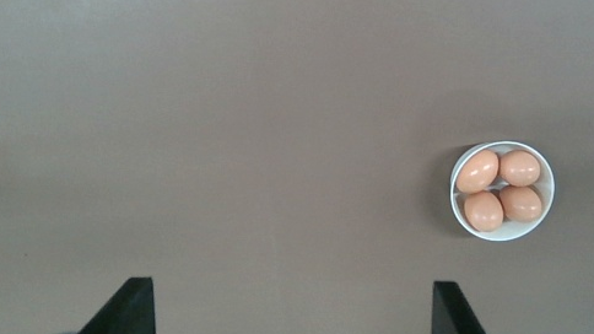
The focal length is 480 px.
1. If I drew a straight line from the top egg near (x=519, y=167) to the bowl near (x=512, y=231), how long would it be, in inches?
3.1 in
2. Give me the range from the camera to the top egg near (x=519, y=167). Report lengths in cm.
53.0 cm
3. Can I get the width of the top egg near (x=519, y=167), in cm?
4.3 cm
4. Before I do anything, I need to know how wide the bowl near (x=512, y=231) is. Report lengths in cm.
11.5 cm
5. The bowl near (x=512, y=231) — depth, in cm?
54.7 cm
